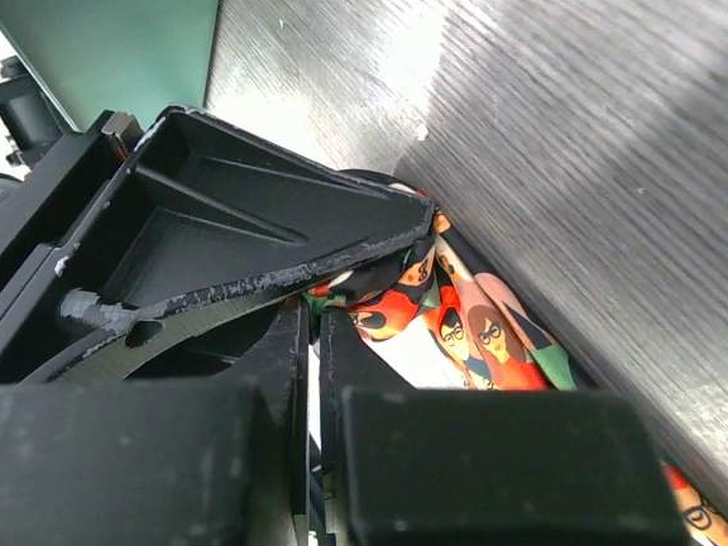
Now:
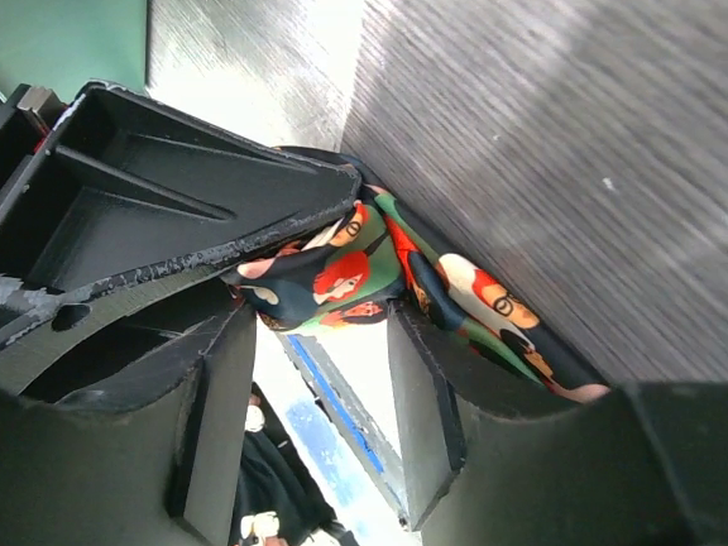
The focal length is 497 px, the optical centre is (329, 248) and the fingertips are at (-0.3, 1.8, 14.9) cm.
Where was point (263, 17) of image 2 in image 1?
[347, 46]
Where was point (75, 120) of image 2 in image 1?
[154, 141]
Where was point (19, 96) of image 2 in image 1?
[103, 122]
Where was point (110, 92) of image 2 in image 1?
[189, 116]
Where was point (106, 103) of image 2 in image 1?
[183, 126]
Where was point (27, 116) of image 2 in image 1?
[109, 140]
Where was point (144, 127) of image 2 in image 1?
[218, 150]
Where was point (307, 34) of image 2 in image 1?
[399, 65]
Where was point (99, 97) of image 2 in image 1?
[177, 121]
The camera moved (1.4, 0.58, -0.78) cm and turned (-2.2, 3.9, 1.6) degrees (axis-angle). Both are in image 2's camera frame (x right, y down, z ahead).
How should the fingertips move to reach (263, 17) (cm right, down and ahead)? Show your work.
Same point in image 1: (347, 46)
Lens distortion: small
Corrected for the turn = (347, 46) rotated by (2.2, -3.9, -1.6) degrees = (307, 23)
Shift in x = 307 − 263 = 44 px
Pixels from centre = 307 − 329 = -22 px
Depth = (focal length × move right − pixels from centre × move ahead) / shift = (497 × 1.4 − (-22) × (-0.78)) / 44 = (695.8 − 17.16) / 44 = 678.64 / 44 = 15.4 cm
Right of the camera = (x − centre x) × depth / focal length = (263 − 329) × 15.4 / 497 = -2.0 cm
Down from the camera = (y − centre y) × depth / focal length = (17 − 248) × 15.4 / 497 = -7.2 cm
Offset = (right, down, depth) − fingertips = (-2.0, -7.2, 15.4) − (-0.3, 1.8, 14.9) = (-1.7, -9.0, 0.5) cm
Is that point where the fingertips would close? no
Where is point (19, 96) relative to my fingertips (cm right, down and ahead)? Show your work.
Same point in image 1: (103, 122)
Lens distortion: small
Corrected for the turn = (103, 122) rotated by (2.2, -3.9, -1.6) degrees = (54, 104)
Shift in x = 54 − 19 = 35 px
Pixels from centre = 54 − 329 = -275 px
Depth = (focal length × move right − pixels from centre × move ahead) / shift = (497 × 1.4 − (-275) × (-0.78)) / 35 = (695.8 − 214.5) / 35 = 481.3 / 35 = 13.8 cm
Right of the camera = (x − centre x) × depth / focal length = (19 − 329) × 13.8 / 497 = -8.6 cm
Down from the camera = (y − centre y) × depth / focal length = (96 − 248) × 13.8 / 497 = -4.2 cm
Offset = (right, down, depth) − fingertips = (-8.6, -4.2, 13.8) − (-0.3, 1.8, 14.9) = (-8.3, -6.0, -1.1) cm
Is that point where the fingertips would close? no
